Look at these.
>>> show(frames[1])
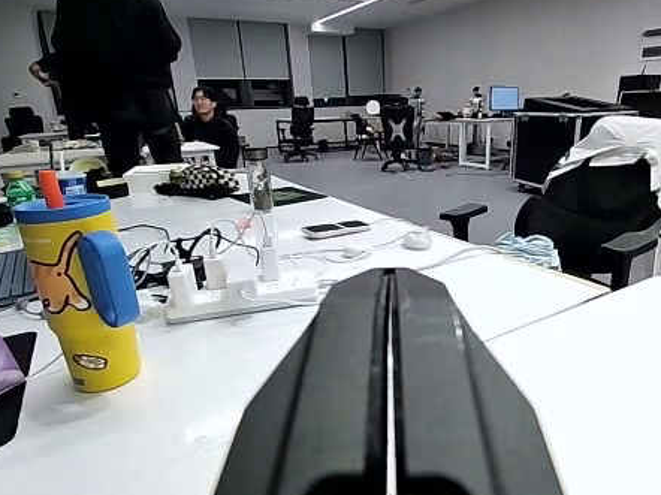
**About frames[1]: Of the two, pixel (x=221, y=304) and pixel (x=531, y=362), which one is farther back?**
pixel (x=221, y=304)

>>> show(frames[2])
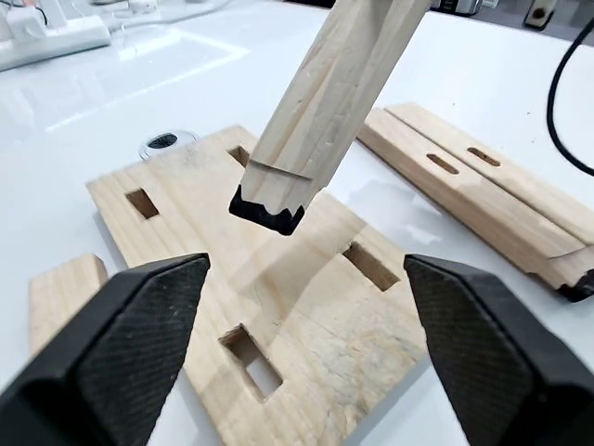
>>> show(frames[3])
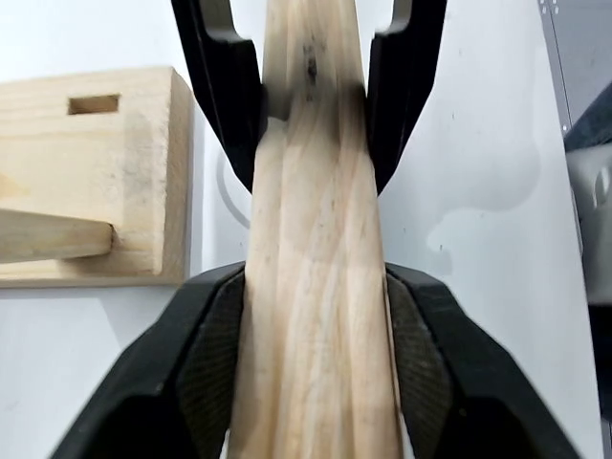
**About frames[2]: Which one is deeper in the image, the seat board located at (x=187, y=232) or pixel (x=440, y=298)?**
seat board located at (x=187, y=232)

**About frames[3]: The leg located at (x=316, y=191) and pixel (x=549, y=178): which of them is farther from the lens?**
pixel (x=549, y=178)

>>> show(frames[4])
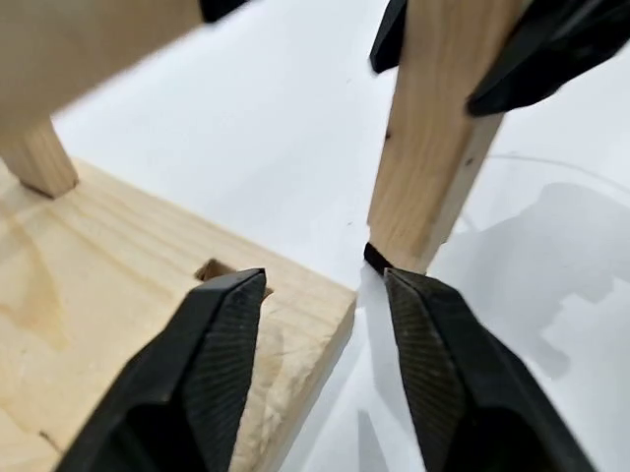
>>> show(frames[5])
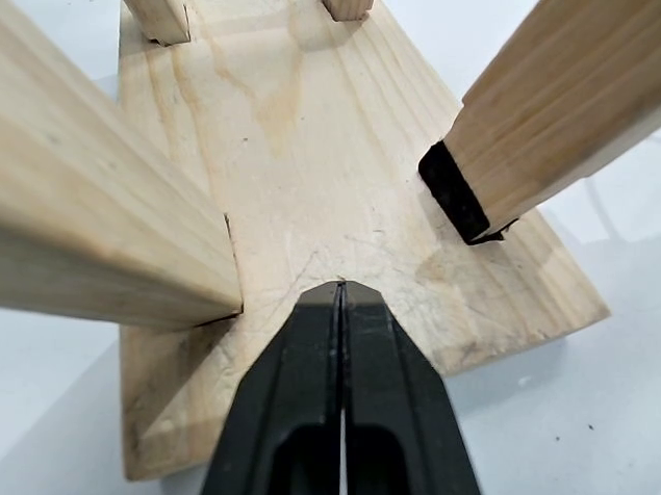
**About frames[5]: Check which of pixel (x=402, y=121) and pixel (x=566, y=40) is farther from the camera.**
pixel (x=402, y=121)

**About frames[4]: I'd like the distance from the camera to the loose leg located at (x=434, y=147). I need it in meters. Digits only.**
0.108

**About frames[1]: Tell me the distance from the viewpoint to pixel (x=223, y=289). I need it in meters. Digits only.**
0.716

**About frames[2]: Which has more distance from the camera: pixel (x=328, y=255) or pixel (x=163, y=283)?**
pixel (x=328, y=255)

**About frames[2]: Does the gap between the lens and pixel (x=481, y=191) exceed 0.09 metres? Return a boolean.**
true

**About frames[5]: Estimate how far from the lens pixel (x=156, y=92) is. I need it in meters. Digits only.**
0.152

